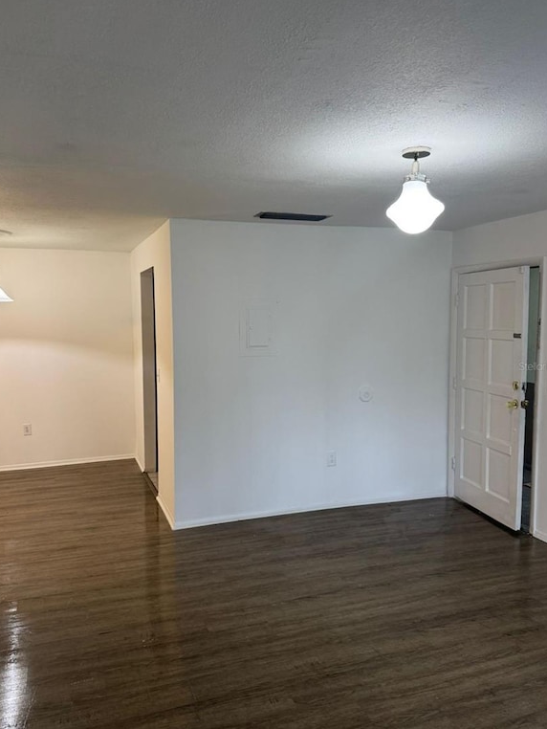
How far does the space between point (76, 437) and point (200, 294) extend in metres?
2.94

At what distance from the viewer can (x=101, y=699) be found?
239cm

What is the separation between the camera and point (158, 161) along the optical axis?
253 cm

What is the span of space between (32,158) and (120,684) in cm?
243

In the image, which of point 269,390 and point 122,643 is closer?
point 122,643

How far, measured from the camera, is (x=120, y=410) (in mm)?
6330

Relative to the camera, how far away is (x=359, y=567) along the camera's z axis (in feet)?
12.1

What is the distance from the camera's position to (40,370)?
19.6ft

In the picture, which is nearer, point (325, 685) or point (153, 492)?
point (325, 685)

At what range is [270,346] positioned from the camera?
14.7ft

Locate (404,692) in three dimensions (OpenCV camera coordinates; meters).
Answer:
(0.59, 1.47, 2.47)

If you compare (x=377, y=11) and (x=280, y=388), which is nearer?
(x=377, y=11)

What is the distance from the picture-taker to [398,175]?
2868 millimetres

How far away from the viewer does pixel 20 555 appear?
151 inches

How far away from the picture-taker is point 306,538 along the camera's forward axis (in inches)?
164

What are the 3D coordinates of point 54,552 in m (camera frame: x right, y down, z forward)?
(-1.57, 1.35, 3.89)

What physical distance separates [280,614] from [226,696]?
722 millimetres

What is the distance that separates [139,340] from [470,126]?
14.5ft

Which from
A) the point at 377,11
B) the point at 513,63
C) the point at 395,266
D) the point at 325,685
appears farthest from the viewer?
the point at 395,266

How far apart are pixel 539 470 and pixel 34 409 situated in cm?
500

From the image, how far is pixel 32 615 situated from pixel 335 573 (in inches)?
73.0

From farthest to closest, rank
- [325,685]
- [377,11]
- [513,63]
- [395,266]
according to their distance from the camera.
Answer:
[395,266] → [325,685] → [513,63] → [377,11]

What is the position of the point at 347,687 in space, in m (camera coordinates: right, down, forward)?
(0.34, 1.47, 2.49)
